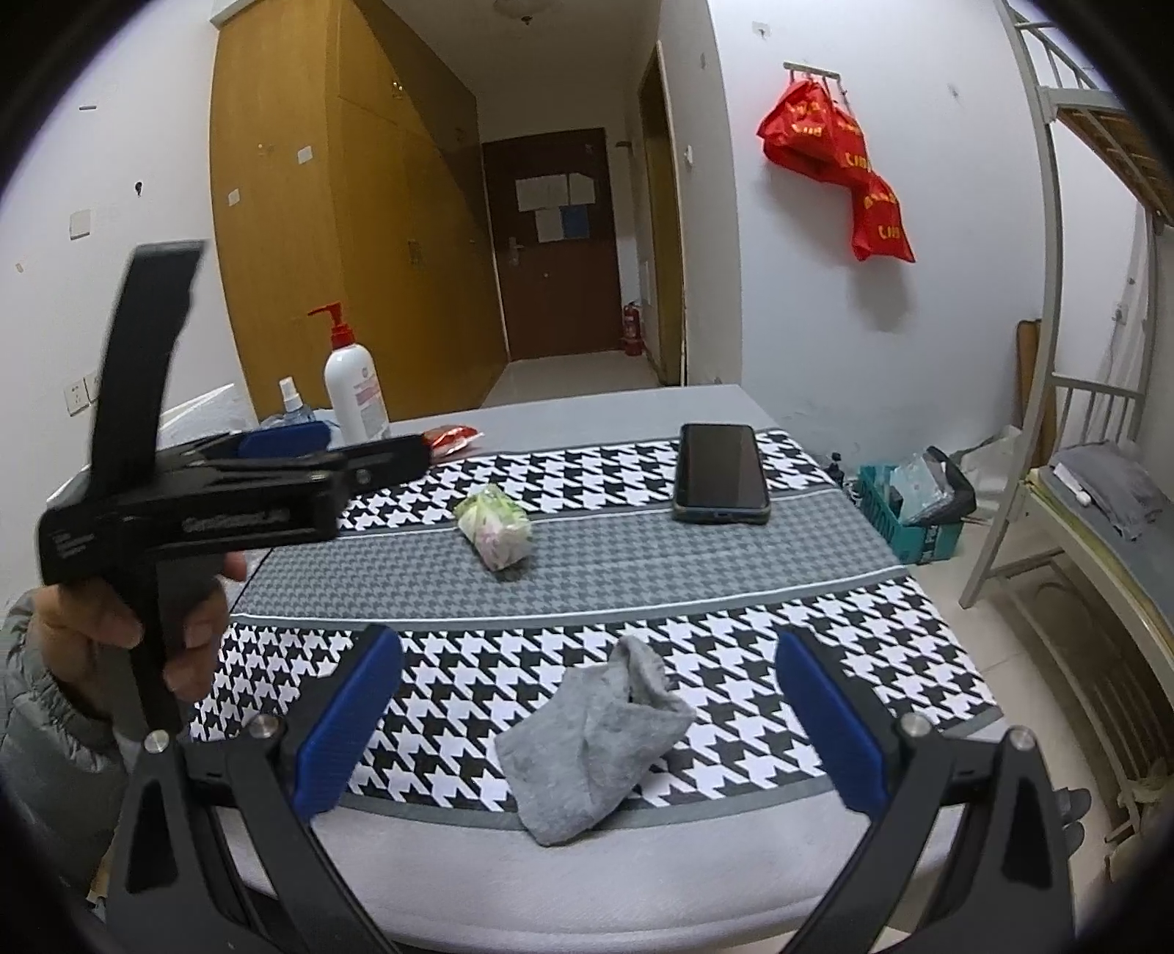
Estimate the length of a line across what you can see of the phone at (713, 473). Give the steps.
Actual size ≈ 7.7 cm
Endpoints: (676, 473), (765, 474)
Size in pixels = sqrt((765 - 676)^2 + (474 - 473)^2) = 89 px
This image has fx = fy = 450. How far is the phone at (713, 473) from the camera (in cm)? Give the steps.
Depth = focal length * actual size / size in pixels = 450 * 7.7 / 89 = 38.9 cm
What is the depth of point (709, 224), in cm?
134.8
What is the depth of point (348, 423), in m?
0.436
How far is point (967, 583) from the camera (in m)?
1.030
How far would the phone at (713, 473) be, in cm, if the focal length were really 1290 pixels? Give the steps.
Depth = focal length * actual size / size in pixels = 1290 * 7.7 / 89 = 111.6 cm
